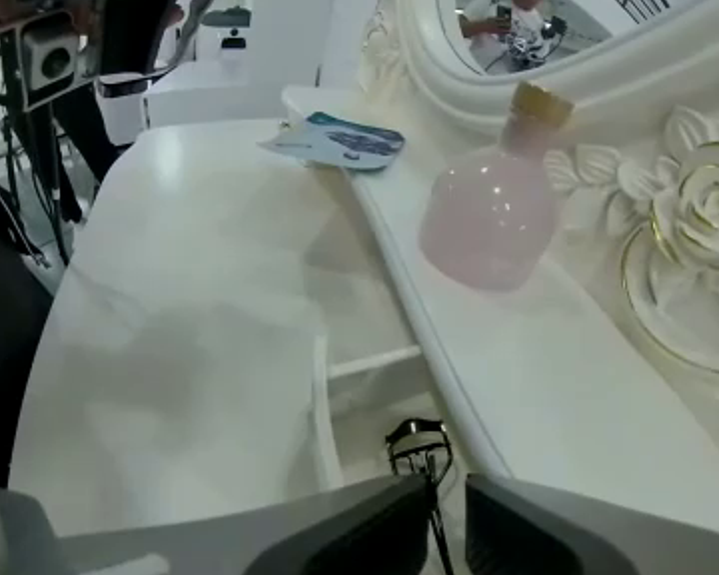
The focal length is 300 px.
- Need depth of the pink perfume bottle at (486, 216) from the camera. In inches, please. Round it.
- 6 in
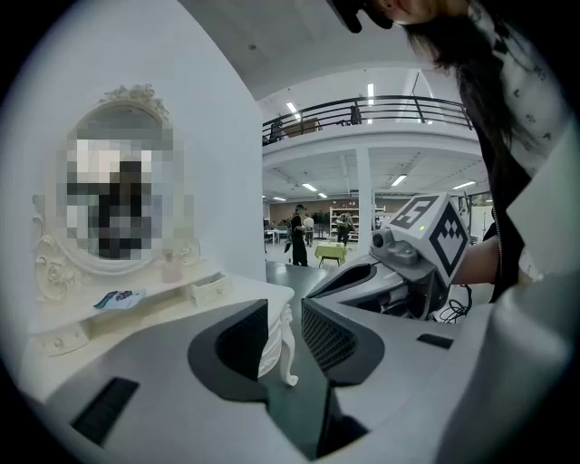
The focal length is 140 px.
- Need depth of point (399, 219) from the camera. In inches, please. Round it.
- 5 in
